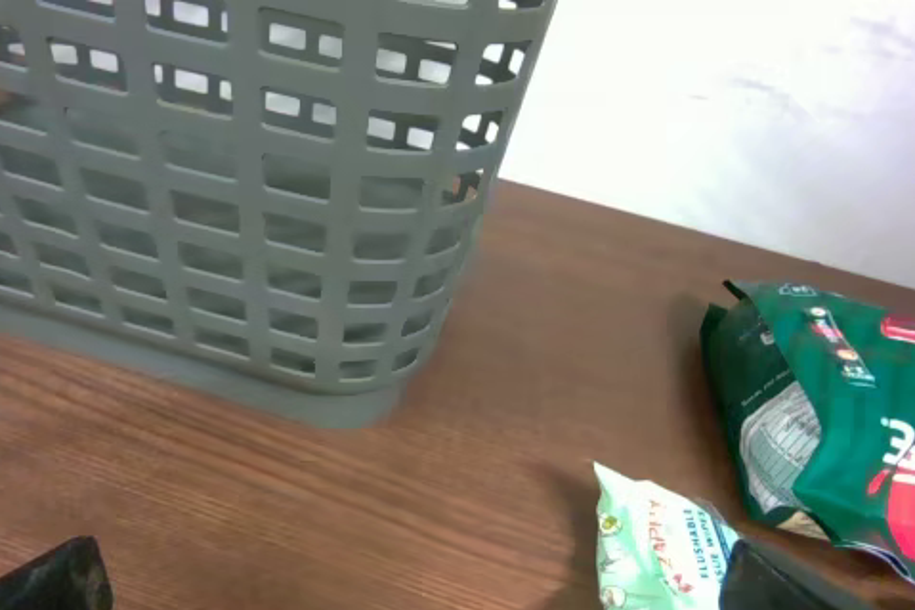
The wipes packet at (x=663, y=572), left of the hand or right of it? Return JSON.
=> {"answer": "right"}
